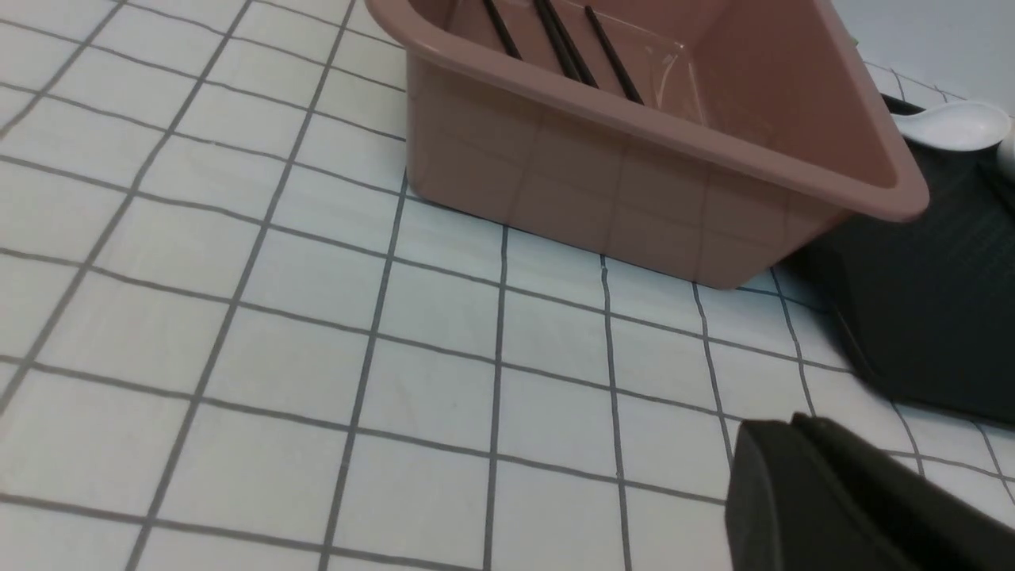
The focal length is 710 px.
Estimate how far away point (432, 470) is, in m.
0.232
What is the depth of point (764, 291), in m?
0.356
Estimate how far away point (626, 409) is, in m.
0.277
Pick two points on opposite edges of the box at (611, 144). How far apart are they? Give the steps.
True span ~ 21.3 cm
Opposite edges: (407, 144), (905, 144)
Span in the image = 905 - 407 = 498 px
